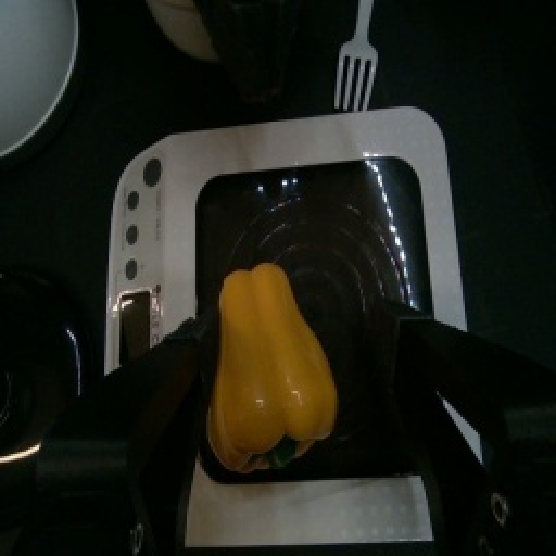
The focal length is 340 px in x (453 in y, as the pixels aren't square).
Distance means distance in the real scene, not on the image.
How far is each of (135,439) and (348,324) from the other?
0.372 feet

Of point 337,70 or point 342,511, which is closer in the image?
point 342,511

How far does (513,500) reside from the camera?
0.070 metres

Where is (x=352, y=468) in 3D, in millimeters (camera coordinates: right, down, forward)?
(33, 65, 154)

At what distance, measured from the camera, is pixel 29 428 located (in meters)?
0.186

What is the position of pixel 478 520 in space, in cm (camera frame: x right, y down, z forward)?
(4.9, 4.5, 8.2)

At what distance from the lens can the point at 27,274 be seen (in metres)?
0.205

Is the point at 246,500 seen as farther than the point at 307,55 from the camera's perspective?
No

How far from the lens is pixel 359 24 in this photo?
22.2 centimetres

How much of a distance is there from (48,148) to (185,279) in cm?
13.8

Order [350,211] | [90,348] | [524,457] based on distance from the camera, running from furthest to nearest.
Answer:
[90,348], [350,211], [524,457]

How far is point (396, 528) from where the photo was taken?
0.485 feet

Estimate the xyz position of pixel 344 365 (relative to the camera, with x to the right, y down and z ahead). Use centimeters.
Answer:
(3.1, 3.2, 16.3)

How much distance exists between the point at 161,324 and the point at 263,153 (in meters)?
0.084

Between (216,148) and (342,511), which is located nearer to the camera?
(342,511)

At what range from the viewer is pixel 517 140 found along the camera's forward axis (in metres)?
0.204

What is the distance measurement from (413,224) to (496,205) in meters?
0.068

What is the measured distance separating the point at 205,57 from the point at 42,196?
12.7cm

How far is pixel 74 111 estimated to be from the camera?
0.232 meters

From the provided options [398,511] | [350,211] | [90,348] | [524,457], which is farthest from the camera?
[90,348]

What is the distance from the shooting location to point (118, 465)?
2.74 inches

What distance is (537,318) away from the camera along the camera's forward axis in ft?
0.607

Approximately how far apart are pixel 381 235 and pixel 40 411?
0.198 m
